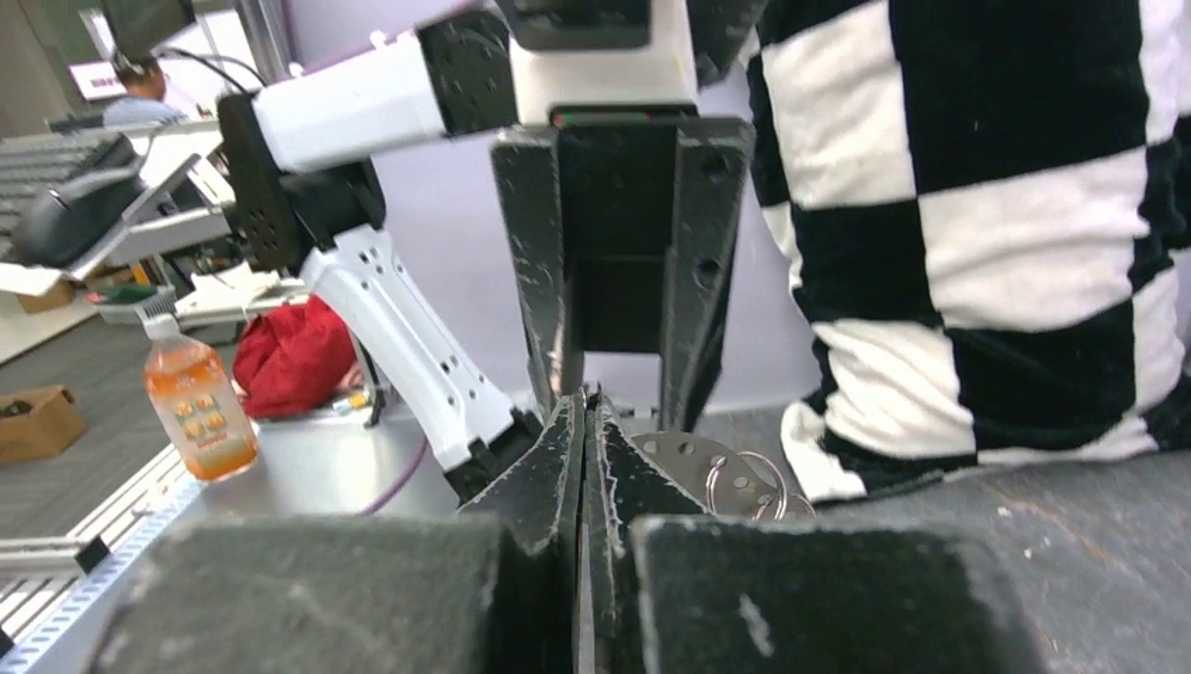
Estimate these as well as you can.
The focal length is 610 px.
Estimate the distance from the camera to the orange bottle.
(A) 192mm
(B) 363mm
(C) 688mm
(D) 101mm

(C) 688mm

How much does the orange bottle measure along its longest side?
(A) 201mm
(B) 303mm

(A) 201mm

